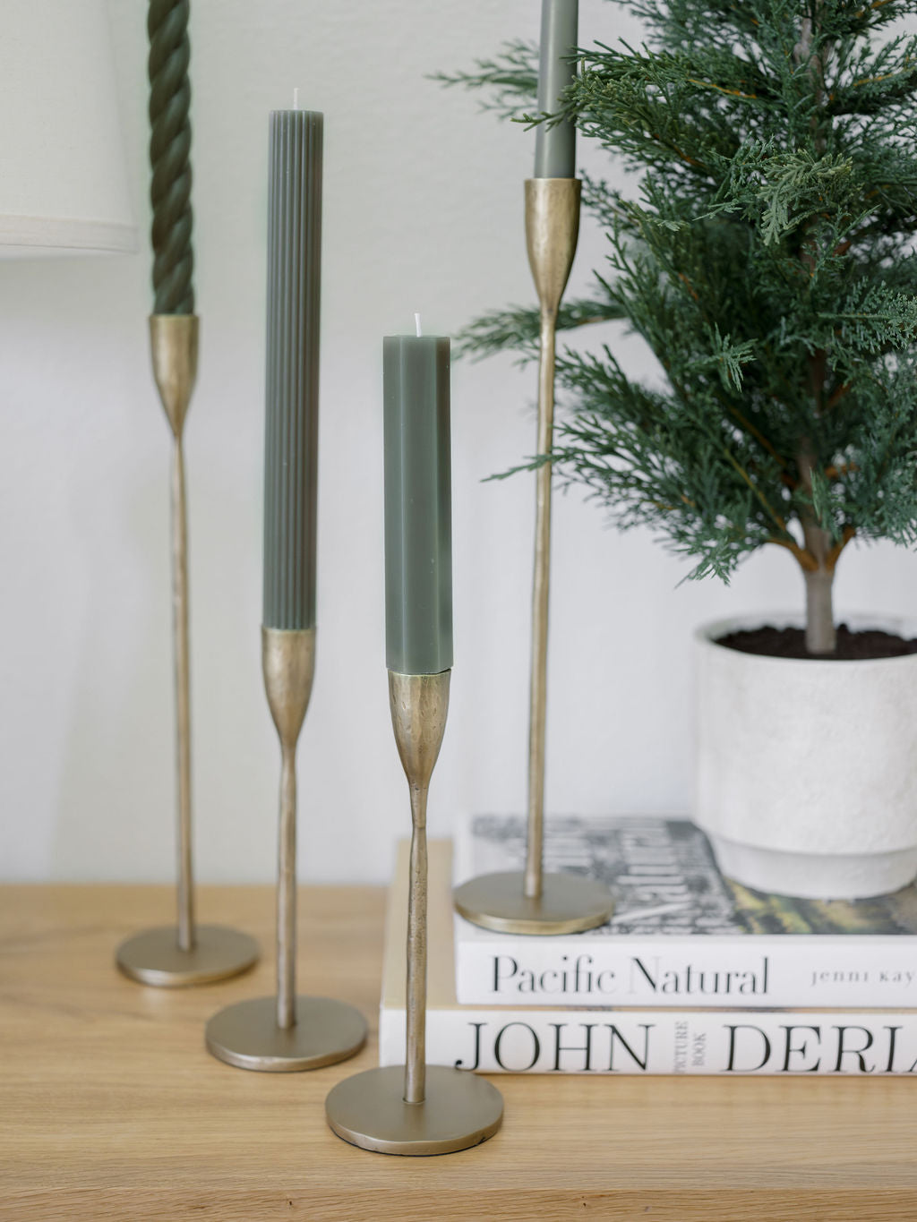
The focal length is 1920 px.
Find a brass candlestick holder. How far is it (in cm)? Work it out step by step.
Position in the image: (541, 887)
Endpoints: (535, 930), (552, 178)
Apparent span = √((552 − 535)² + (930 − 178)²) = 752 px
Real span ≈ 38.8 cm
Depth = focal length × real span ÷ apparent span = 1920 × 38.8 ÷ 752 = 99.1 cm
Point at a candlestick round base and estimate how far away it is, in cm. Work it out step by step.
Position in the image: (415, 1123)
Endpoints: (325, 1111), (501, 1111)
Apparent span = 501 − 325 = 176 px
Real span ≈ 8.3 cm
Depth = focal length × real span ÷ apparent span = 1920 × 8.3 ÷ 176 = 90.5 cm
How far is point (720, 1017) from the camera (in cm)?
96.8
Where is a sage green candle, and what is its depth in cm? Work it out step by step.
Position in the image: (292, 371)
Endpoints: (288, 627), (296, 110)
Apparent span = √((296 − 288)² + (627 − 110)²) = 517 px
Real span ≈ 25.0 cm
Depth = focal length × real span ÷ apparent span = 1920 × 25.0 ÷ 517 = 92.8 cm
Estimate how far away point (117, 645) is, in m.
1.214
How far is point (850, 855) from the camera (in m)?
1.019
